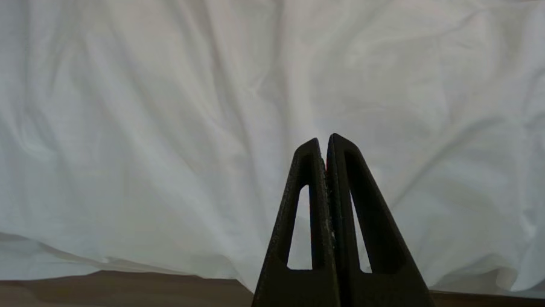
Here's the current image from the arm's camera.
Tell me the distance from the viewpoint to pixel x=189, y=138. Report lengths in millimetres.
378 millimetres.
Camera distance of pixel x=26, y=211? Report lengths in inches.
The depth is 16.8 inches.
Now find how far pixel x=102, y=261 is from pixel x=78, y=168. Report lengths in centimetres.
~11.4 centimetres
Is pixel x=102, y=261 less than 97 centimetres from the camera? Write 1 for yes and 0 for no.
1
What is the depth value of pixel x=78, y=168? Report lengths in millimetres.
It's 394 millimetres away.
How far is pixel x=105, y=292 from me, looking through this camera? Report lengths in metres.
0.853 metres from the camera.
